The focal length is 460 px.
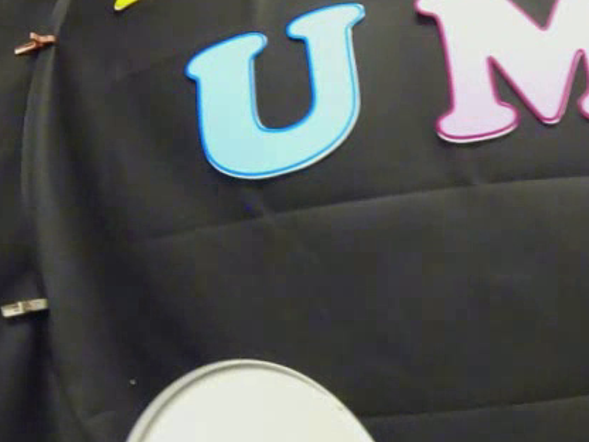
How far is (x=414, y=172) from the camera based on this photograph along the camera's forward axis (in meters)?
0.647

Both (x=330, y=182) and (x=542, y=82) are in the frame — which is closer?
(x=542, y=82)

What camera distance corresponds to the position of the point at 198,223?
0.820 m

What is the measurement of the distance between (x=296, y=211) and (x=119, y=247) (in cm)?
44.0

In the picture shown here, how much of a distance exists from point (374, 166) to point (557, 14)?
385mm

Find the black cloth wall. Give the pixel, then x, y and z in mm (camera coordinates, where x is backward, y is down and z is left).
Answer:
[552,316], at (-563, 155, -366)

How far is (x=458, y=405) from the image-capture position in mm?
632

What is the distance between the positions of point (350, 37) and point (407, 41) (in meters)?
0.093

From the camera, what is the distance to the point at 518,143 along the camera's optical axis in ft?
1.889

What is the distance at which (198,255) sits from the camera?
0.825 m

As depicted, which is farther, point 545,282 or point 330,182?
point 330,182

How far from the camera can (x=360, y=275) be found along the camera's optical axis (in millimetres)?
690

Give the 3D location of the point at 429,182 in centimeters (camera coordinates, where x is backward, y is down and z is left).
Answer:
(-63.7, -6.6, -19.1)

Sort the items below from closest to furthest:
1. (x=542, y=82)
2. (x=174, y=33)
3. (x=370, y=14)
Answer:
(x=542, y=82) < (x=370, y=14) < (x=174, y=33)

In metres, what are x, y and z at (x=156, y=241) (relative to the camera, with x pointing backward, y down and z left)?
(-0.873, 0.034, 0.278)

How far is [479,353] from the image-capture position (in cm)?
61.4

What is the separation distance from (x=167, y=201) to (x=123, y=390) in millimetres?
537

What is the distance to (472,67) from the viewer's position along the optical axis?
593 mm
